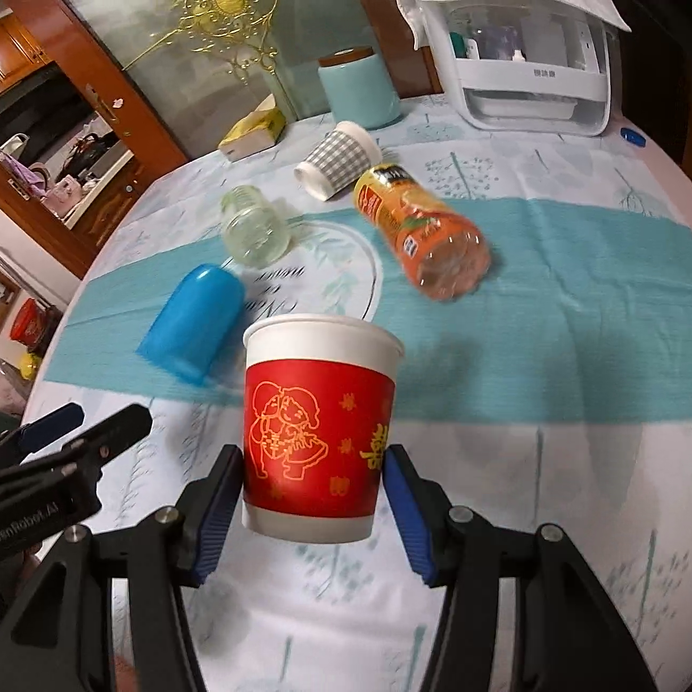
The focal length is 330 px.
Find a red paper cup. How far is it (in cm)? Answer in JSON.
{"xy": [318, 397], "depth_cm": 9.9}
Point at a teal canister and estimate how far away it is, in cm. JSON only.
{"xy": [375, 104], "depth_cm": 36.0}
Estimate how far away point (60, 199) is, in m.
1.01
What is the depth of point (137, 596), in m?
0.05
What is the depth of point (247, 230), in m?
0.29
